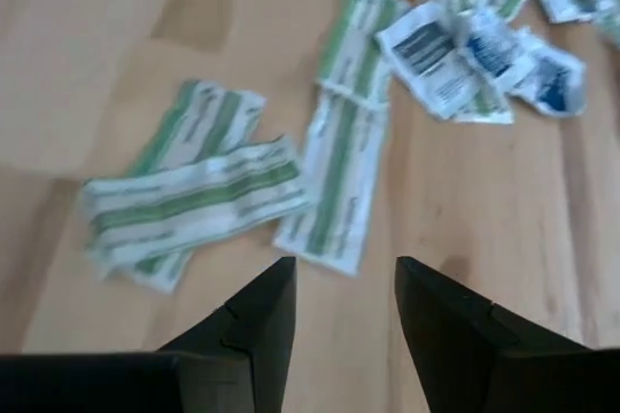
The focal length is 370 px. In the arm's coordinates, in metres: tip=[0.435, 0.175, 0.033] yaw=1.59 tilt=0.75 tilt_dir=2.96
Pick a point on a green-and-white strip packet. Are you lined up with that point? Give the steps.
Green-and-white strip packet: pixel (212, 115)
Where the gripper would land if it went straight down: (325, 289)
Error right in the picture ≈ -0.049 m
Error up in the picture ≈ 0.068 m
Picture right, in the arm's axes = (cos(yaw), sin(yaw)) = (cos(1.59), sin(1.59)) = (-0.019, 1.000)
Picture up, in the arm's axes = (-sin(yaw), cos(yaw)) = (-1.000, -0.019)
Move = error right · picture right + error up · picture up = -0.049 · (-0.019, 1.000) + 0.068 · (-1.000, -0.019) = (-0.067, -0.050) m
Target = tip + move = (0.435, 0.175) + (-0.067, -0.050) = (0.368, 0.125) m
Length of the move = √((-0.067)² + (-0.050)²) = 0.084 m
Lined up (within 0.02 m)? 0.084 ≥ 0.02, so no
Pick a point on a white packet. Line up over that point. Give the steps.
White packet: pixel (440, 78)
Where the gripper would land if it went straight down: (325, 289)
Error right in the picture ≈ 0.059 m
Error up in the picture ≈ 0.106 m
Picture right, in the arm's axes = (cos(yaw), sin(yaw)) = (cos(1.59), sin(1.59)) = (-0.019, 1.000)
Picture up, in the arm's axes = (-sin(yaw), cos(yaw)) = (-1.000, -0.019)
Move = error right · picture right + error up · picture up = 0.059 · (-0.019, 1.000) + 0.106 · (-1.000, -0.019) = (-0.107, 0.057) m
Target = tip + move = (0.435, 0.175) + (-0.107, 0.057) = (0.328, 0.232) m
Length of the move = √((-0.107)² + 0.057²) = 0.121 m
Lined up already (within 0.02 m)? 0.121 ≥ 0.02, so no
